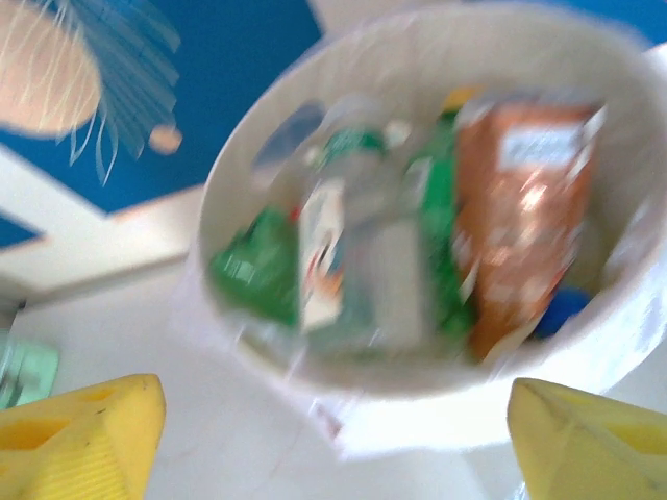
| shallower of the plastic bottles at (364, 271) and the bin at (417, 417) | The bin |
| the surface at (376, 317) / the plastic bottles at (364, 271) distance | 2.3 centimeters |
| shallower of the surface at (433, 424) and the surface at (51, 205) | The surface at (433, 424) |
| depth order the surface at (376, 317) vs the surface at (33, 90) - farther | The surface at (33, 90) |
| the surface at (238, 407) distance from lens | 52.4 centimeters |
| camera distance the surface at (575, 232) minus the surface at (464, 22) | -9.7 centimeters |
